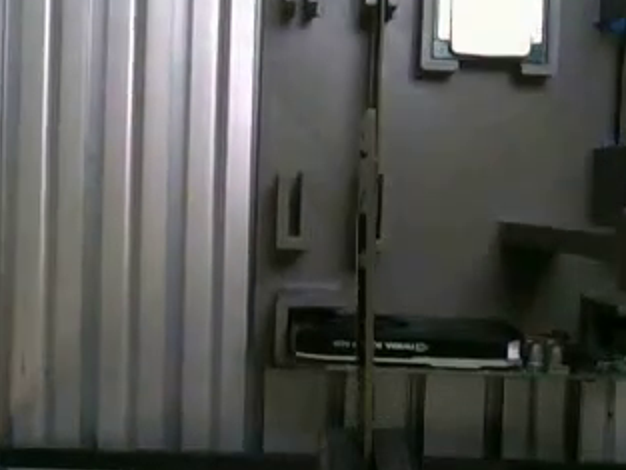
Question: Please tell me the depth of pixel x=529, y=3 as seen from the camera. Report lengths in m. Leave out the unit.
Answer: 0.364

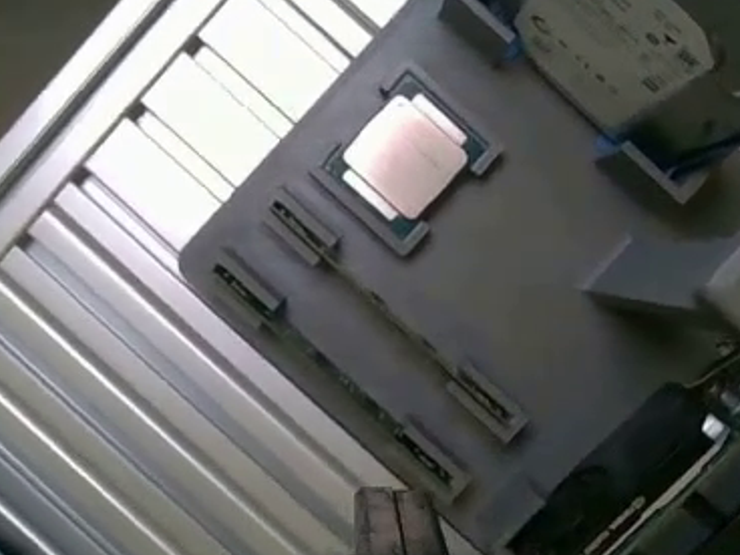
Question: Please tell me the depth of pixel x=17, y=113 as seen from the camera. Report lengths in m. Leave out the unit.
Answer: 1.180

